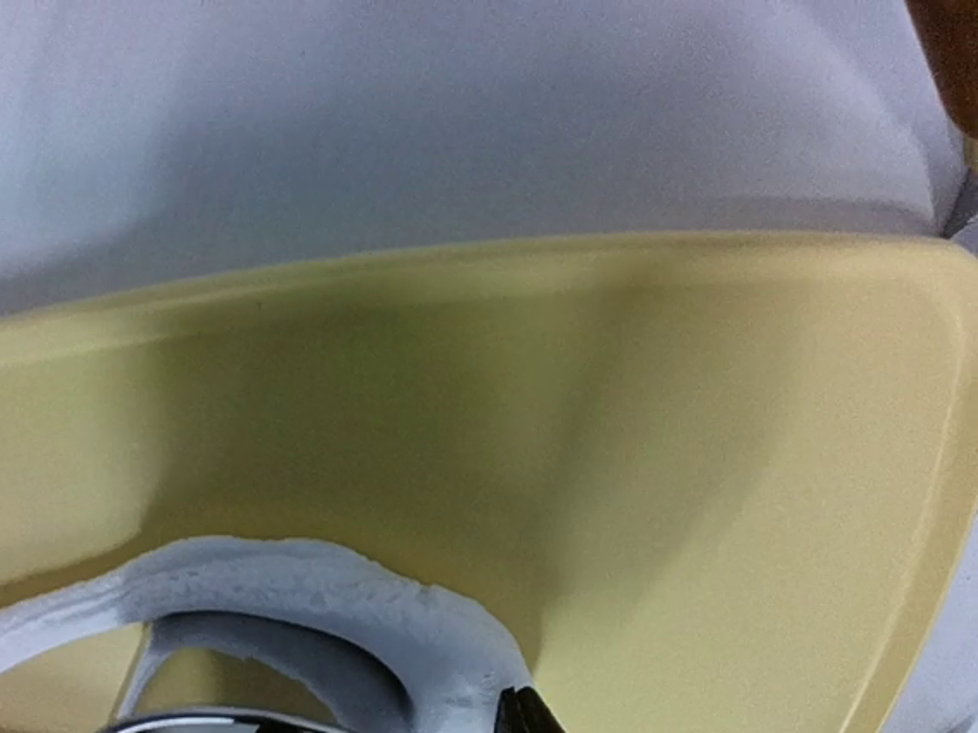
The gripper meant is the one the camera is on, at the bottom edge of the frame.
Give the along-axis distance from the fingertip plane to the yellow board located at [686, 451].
Estimated 2.5 centimetres.
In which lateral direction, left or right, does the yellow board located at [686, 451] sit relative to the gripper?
right
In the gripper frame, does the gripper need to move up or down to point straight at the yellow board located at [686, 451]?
Move up.
